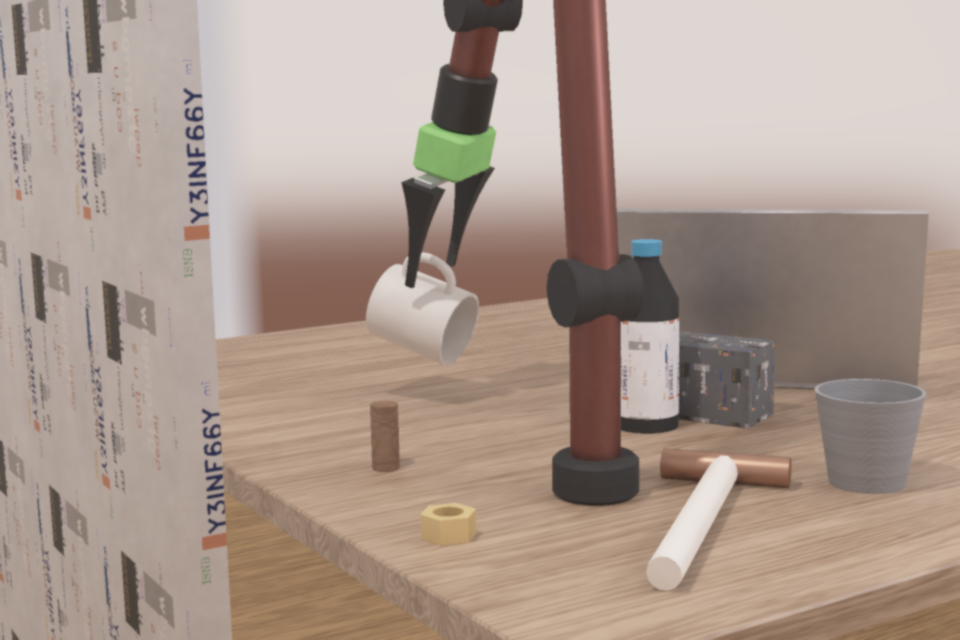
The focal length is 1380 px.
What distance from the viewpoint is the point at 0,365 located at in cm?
98.9

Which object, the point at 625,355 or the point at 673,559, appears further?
the point at 625,355

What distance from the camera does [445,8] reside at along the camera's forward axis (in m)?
1.37

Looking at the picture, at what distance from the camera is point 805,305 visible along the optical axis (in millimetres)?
1496

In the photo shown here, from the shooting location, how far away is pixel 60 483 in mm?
877

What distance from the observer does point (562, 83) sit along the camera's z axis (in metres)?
1.12

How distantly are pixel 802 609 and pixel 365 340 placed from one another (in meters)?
1.03

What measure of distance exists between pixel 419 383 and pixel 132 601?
857 millimetres

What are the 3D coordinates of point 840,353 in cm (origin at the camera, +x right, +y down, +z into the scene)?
(39.5, 3.7, 151.4)

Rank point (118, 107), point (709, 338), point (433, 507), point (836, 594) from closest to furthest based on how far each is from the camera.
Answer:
point (118, 107)
point (836, 594)
point (433, 507)
point (709, 338)

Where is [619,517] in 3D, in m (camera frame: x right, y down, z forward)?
(0.113, 0.160, 1.119)

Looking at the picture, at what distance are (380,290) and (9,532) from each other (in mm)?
551

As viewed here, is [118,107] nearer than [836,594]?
Yes

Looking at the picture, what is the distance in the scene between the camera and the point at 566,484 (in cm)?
115.3

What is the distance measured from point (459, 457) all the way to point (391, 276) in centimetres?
27.0

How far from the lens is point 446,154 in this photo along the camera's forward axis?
138.9 centimetres

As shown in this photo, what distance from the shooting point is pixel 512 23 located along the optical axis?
135.9 centimetres

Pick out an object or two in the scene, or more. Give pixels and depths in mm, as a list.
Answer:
- bottle [651,350]: 1355 mm
- laptop [798,284]: 1486 mm
